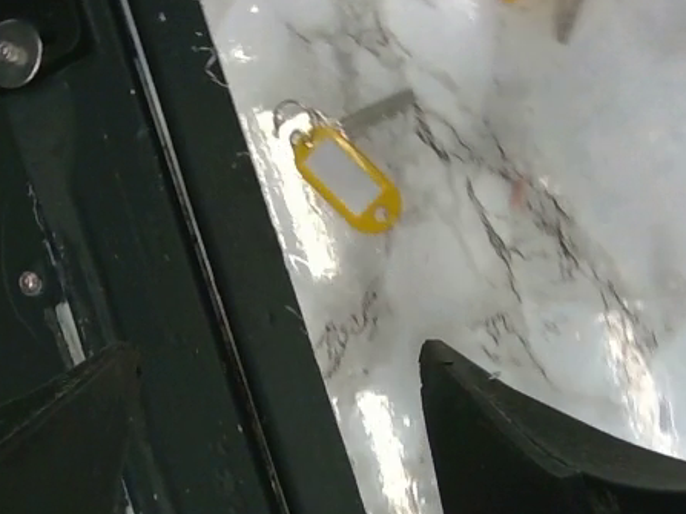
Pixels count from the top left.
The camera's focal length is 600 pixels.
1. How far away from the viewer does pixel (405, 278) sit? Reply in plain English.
It's roughly 23.0 cm from the lens.
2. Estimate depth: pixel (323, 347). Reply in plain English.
23.7 cm or so.
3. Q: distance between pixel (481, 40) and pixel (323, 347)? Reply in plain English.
That's roughly 12.8 cm.
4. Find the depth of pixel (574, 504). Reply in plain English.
Roughly 6.5 cm from the viewpoint.
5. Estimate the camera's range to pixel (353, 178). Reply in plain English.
The camera is 23.4 cm from pixel (353, 178).
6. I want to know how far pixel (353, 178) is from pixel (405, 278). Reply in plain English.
Roughly 4.3 cm.
